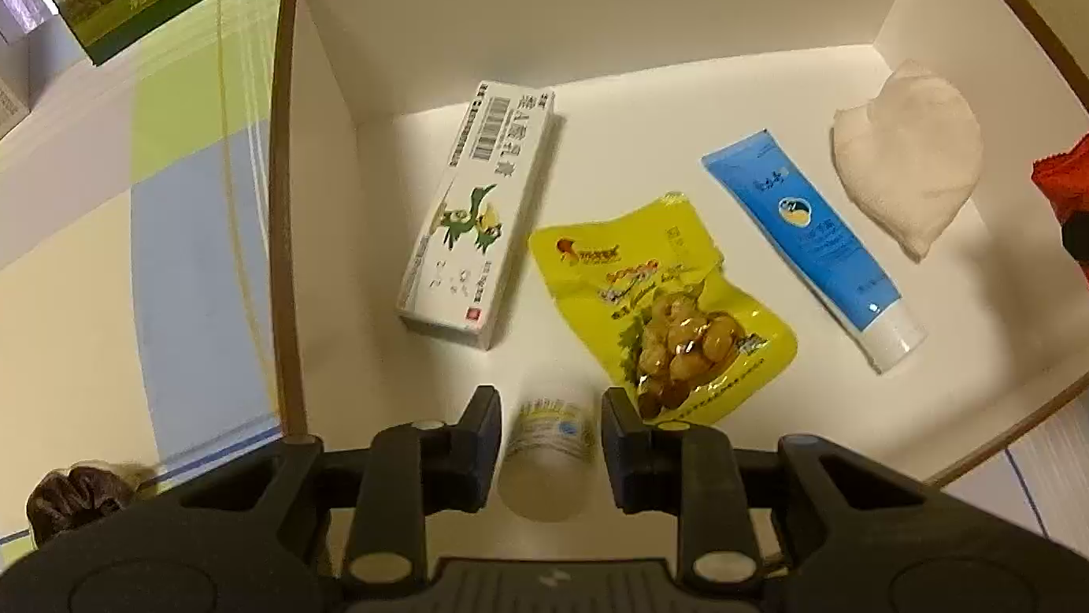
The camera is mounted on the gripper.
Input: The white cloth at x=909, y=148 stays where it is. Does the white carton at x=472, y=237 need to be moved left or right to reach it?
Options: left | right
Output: right
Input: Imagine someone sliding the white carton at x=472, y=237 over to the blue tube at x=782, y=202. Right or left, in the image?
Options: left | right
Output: right
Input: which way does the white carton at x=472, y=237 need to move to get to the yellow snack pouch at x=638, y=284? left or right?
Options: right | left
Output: right
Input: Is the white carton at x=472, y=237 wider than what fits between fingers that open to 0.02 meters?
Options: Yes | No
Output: Yes
